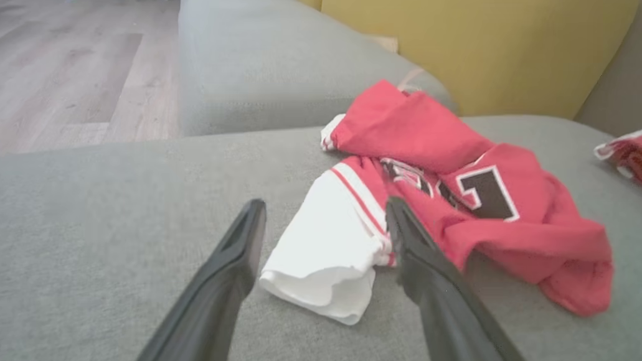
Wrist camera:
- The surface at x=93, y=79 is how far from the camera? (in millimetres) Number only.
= 1258
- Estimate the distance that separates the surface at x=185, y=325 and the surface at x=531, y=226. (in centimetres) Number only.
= 17
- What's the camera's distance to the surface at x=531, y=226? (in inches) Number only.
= 6
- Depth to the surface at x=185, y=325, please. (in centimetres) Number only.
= 6
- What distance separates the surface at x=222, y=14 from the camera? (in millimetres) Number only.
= 865
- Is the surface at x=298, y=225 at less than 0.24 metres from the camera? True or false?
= True
